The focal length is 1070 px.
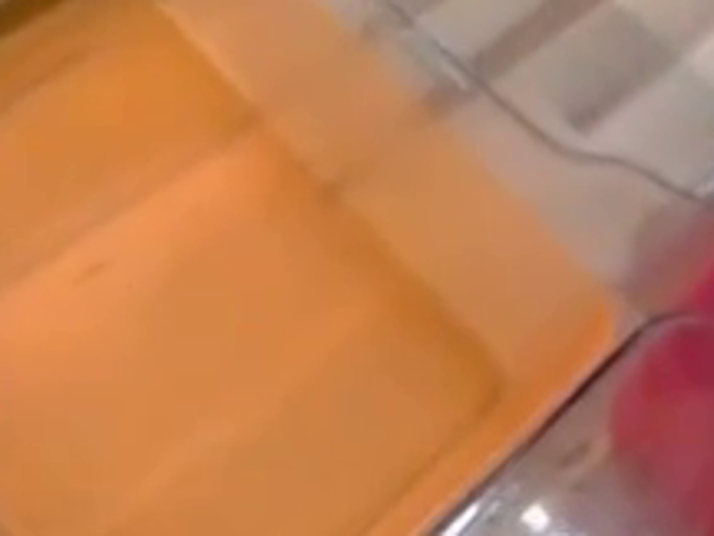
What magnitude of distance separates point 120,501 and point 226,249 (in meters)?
0.098

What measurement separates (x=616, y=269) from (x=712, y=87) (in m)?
0.112

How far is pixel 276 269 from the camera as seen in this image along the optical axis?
1.313ft

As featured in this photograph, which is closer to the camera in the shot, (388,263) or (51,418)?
(51,418)

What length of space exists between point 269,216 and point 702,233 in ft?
0.589

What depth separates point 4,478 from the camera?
1.143 feet

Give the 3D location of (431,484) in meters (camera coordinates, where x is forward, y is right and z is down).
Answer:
(0.377, 0.025, 0.073)

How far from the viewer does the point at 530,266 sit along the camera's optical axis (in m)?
0.364

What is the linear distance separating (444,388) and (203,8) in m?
0.179

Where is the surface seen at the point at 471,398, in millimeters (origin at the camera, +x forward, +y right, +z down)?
(397, 40, 46)

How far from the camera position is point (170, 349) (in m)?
0.378

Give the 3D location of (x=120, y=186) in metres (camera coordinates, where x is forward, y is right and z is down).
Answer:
(0.400, -0.090, -0.031)

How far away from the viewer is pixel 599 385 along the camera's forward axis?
0.406 meters

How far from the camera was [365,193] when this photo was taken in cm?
41.8

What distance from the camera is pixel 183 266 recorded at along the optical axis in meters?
0.392

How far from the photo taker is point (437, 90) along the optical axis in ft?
1.476

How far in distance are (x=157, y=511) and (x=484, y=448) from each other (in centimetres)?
11.4

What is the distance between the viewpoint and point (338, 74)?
39.4cm

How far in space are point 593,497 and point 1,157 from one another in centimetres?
24.7
